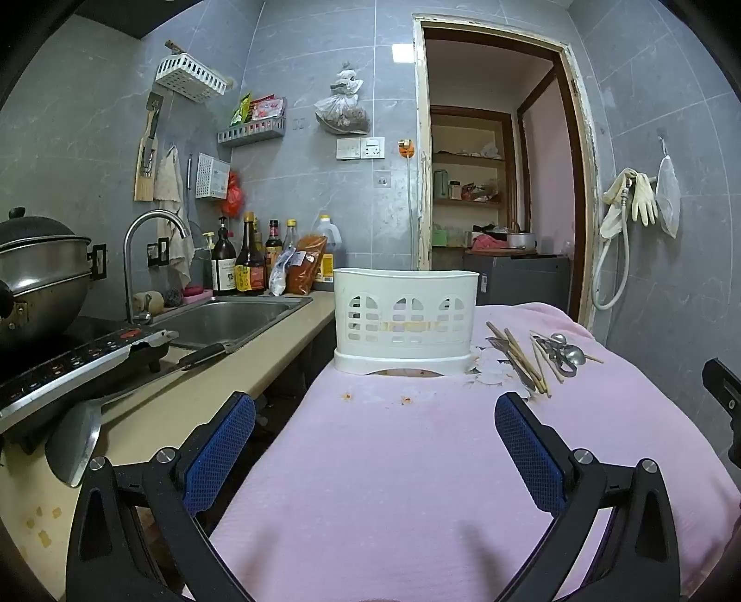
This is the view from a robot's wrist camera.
(1) Suppose the image were accidentally flipped top-to-bottom. On which side of centre would the doorway then be, left or right?
(A) left
(B) right
Solution: (B) right
(2) Pushing the doorway rightward: does that bring it nearer the image centre?
(A) yes
(B) no
Solution: (B) no
